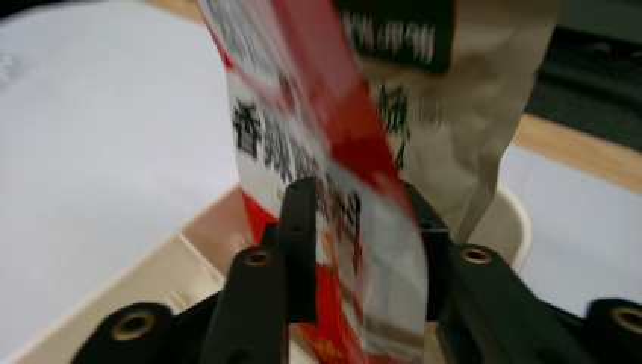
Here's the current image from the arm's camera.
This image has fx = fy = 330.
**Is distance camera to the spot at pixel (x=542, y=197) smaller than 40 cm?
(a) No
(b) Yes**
b

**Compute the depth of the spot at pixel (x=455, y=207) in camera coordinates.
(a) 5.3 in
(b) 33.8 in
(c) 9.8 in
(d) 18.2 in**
a

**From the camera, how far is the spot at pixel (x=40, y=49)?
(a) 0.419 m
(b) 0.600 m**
a

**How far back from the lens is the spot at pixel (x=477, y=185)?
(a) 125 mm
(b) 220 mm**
a

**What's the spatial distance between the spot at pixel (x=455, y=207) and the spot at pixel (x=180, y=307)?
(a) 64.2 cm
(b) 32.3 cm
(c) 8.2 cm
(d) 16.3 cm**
d

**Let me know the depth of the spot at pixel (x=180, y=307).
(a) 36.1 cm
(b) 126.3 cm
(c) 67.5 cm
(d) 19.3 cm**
d

